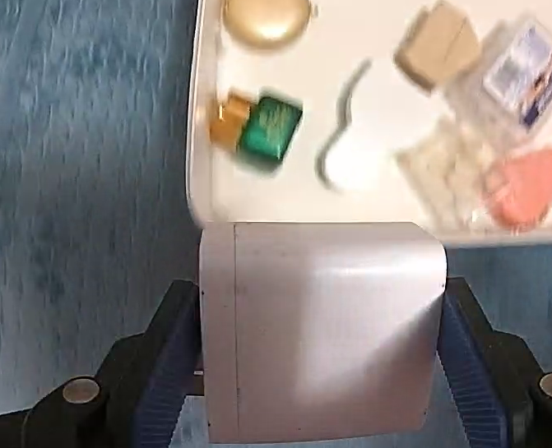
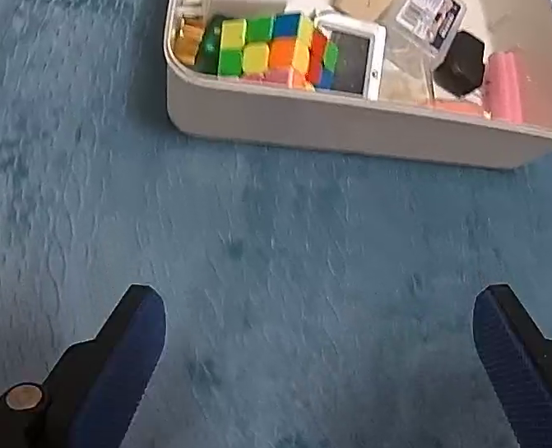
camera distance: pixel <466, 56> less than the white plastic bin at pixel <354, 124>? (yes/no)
No.
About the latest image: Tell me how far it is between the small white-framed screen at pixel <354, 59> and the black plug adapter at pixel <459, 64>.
Approximately 11.2 centimetres.
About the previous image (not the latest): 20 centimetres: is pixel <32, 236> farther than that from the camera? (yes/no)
Yes.
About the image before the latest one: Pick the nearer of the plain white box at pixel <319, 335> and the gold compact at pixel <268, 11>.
The plain white box.
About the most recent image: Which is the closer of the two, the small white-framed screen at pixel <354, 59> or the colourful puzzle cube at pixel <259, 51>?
The colourful puzzle cube.
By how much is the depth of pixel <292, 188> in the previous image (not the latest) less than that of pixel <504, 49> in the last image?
11.8 centimetres.
